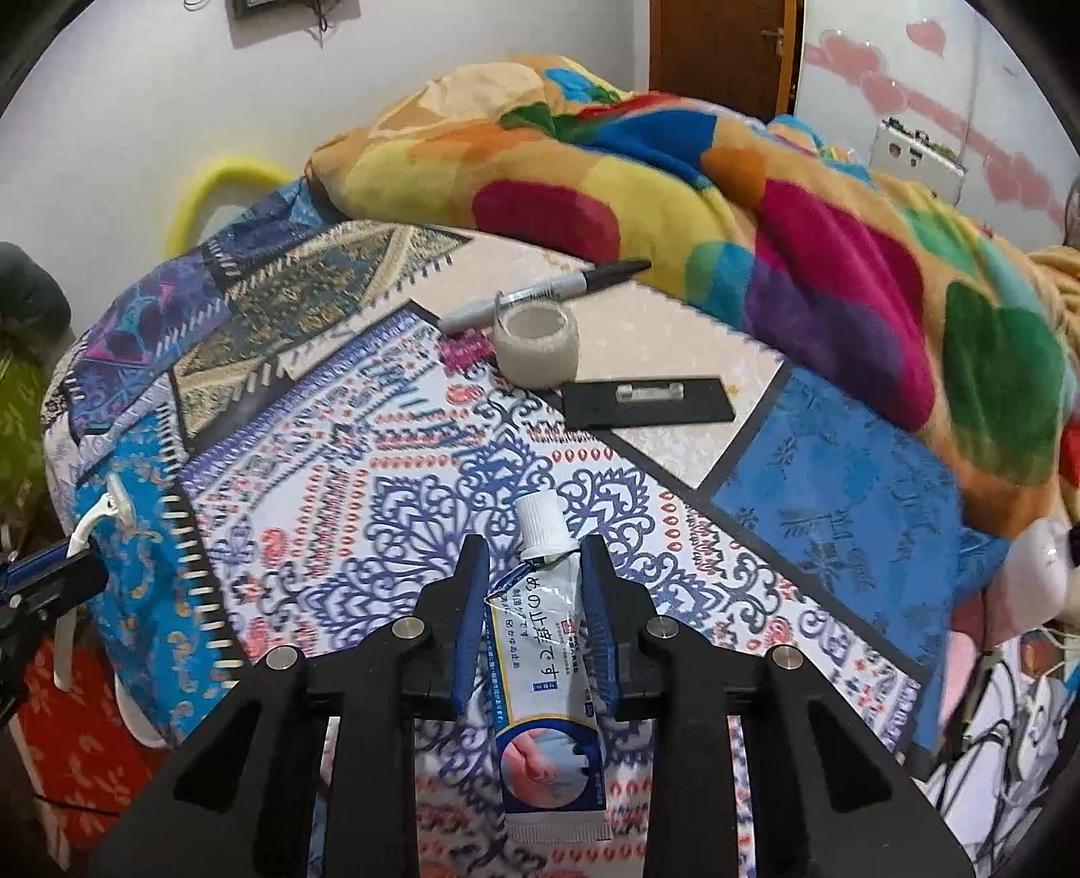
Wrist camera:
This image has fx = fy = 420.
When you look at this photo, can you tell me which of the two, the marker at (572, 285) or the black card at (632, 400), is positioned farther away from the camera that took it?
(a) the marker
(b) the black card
(a)
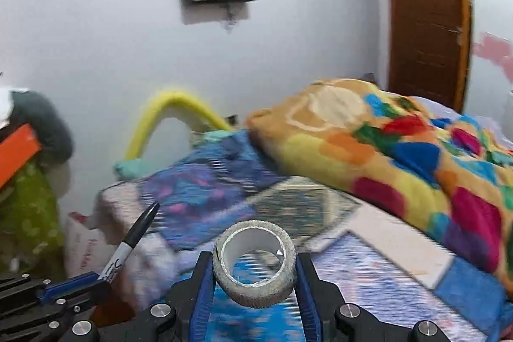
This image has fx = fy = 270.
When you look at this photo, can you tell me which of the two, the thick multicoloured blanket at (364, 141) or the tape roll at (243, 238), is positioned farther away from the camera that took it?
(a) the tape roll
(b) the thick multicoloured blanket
(b)
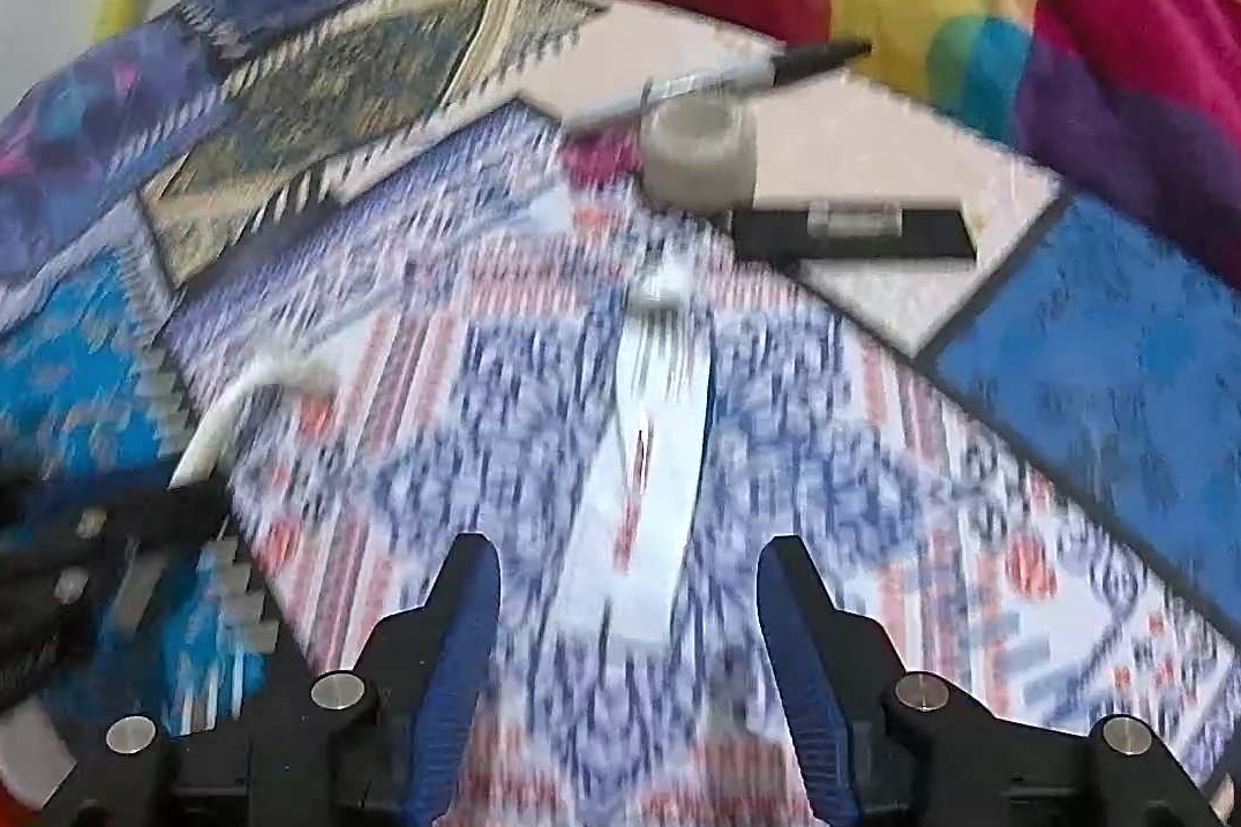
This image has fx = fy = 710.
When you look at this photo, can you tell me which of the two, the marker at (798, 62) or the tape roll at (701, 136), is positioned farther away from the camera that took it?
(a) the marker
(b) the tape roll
(a)
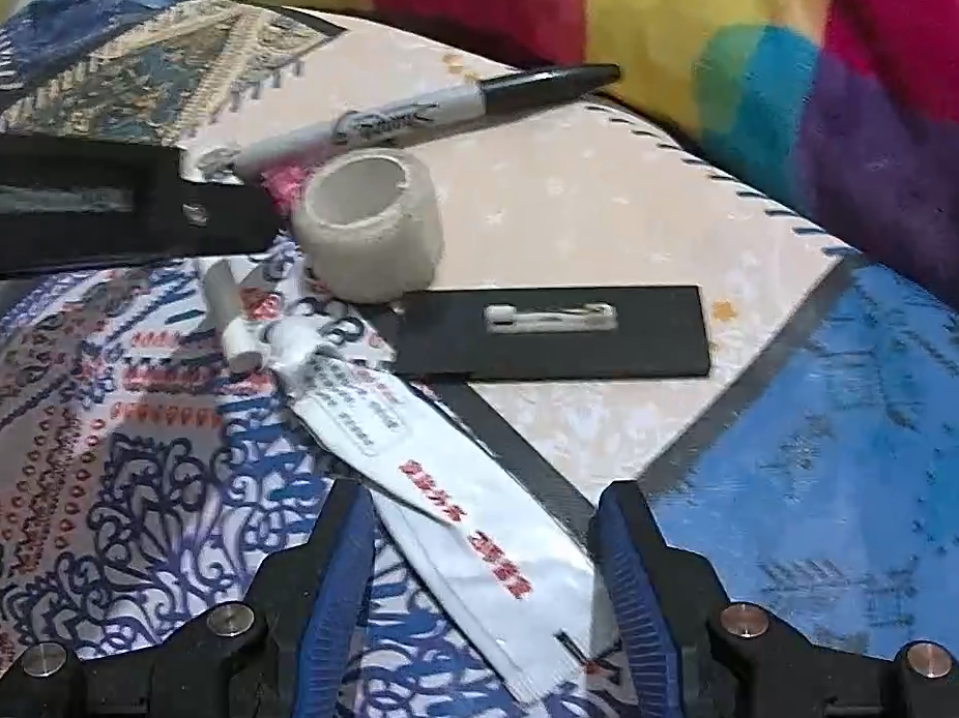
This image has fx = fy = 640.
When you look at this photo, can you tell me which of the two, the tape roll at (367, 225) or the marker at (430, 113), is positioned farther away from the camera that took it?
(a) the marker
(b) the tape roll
(a)
